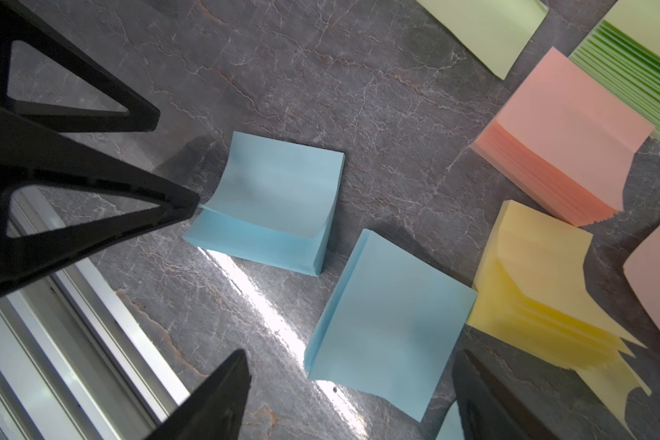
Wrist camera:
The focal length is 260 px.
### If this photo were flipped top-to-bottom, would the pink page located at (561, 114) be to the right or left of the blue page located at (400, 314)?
right

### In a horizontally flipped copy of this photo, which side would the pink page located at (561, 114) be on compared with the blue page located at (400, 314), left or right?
left

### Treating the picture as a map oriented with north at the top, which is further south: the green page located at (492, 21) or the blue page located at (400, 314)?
the blue page

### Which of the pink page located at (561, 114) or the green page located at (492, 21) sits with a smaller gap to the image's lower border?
the pink page

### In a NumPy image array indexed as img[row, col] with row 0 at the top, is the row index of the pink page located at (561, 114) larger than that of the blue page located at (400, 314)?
no

